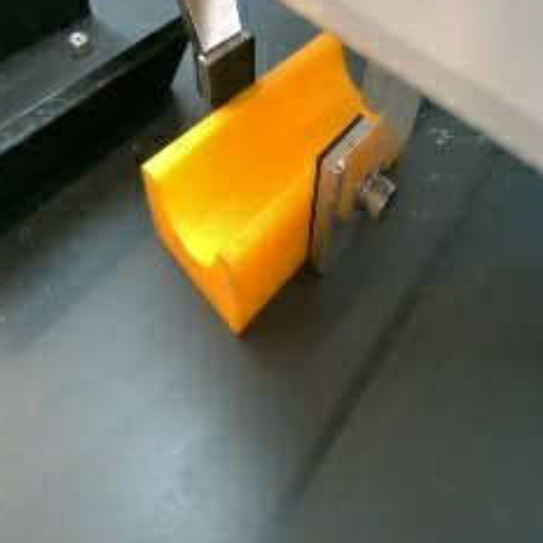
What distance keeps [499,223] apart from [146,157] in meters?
0.14

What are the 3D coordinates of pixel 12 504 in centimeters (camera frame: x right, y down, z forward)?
(-7.2, 4.9, 9.9)

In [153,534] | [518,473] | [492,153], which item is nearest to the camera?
[518,473]

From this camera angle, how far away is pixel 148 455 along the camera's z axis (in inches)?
4.16

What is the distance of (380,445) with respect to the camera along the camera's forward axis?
0.09m

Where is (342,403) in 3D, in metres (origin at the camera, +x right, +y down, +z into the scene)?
(0.022, 0.031, 0.114)

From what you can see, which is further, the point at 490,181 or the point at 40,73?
the point at 40,73

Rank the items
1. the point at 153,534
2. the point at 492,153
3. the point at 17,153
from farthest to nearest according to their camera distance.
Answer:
1. the point at 492,153
2. the point at 17,153
3. the point at 153,534

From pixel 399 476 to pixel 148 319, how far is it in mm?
87

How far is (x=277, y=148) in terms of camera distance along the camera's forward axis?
0.14 meters

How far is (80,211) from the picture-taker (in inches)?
5.85

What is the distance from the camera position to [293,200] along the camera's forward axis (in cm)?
11.8

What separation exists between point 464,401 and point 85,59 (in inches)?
8.14

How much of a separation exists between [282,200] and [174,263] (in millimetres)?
48

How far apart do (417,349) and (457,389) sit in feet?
0.06

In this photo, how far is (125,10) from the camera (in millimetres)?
228

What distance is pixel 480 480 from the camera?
0.07 metres

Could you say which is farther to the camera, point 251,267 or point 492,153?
point 492,153

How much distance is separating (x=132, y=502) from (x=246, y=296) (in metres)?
0.06

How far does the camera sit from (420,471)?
0.08m

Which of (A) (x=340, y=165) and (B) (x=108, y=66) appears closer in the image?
(A) (x=340, y=165)

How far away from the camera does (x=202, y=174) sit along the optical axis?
5.14 inches

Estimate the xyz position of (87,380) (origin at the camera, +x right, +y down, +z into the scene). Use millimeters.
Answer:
(-59, 26, 116)
